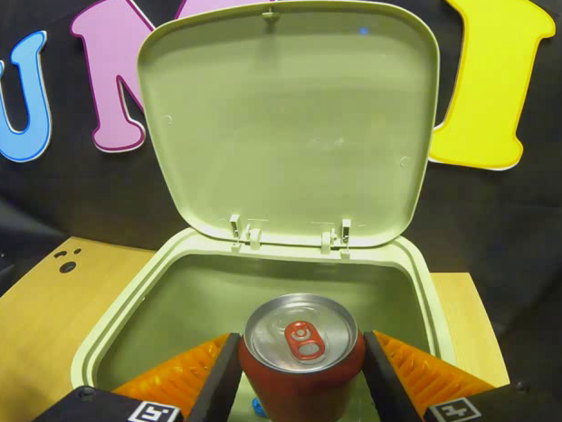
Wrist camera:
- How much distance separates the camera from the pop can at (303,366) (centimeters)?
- About 10 centimeters from the camera.
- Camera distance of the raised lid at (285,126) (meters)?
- 0.18 meters.
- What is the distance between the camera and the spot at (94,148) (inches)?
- The spot at (94,148) sits about 17 inches away.
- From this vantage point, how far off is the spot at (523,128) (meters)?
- Depth: 0.27 meters.
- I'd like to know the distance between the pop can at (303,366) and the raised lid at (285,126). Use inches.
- About 6 inches.
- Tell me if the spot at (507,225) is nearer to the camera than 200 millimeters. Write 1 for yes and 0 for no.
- 0
